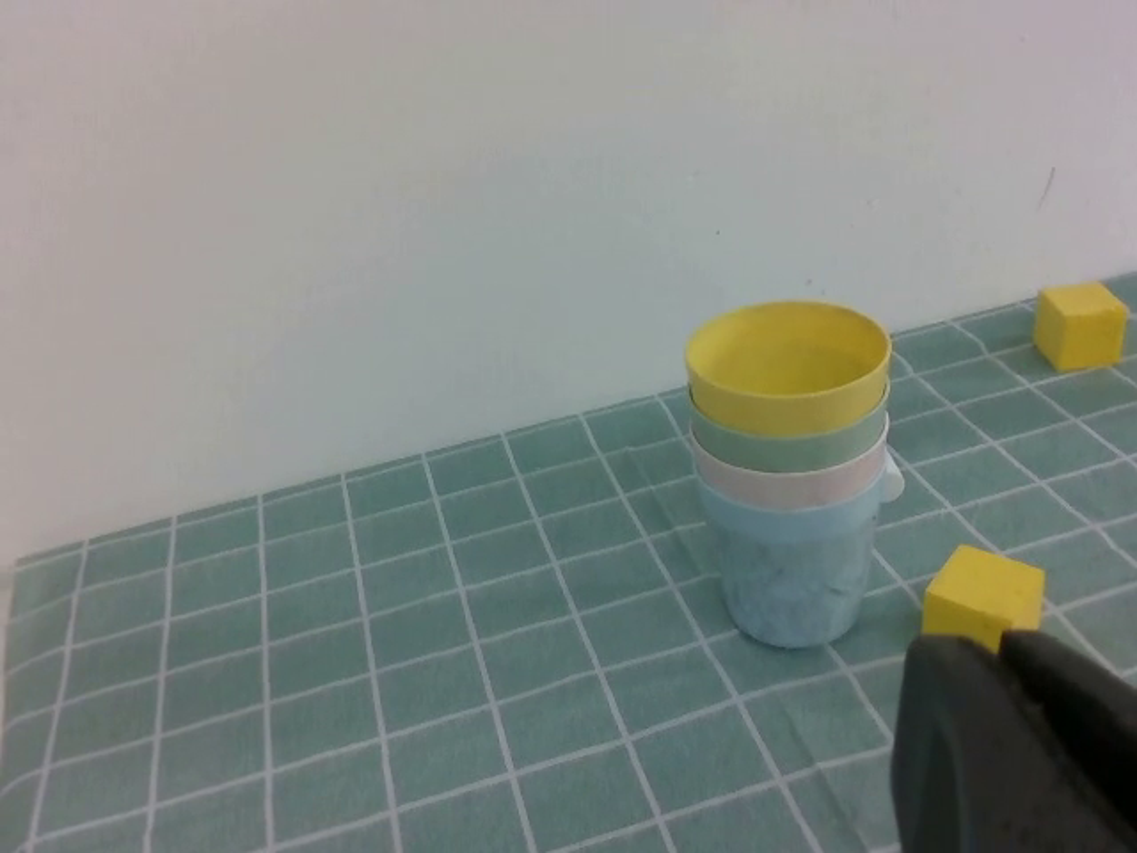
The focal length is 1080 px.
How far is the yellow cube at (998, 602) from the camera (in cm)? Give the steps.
Actual size ≈ 4.4 cm
Opposite edges: (929, 585), (1039, 613)
Apparent size = sqrt((1039 - 929)^2 + (613 - 585)^2) = 114 px
Distance = focal length * actual size / apparent size = 1080 * 4.4 / 114 = 41.7 cm
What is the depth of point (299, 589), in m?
0.561
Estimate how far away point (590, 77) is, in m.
0.568
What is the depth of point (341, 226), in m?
0.578
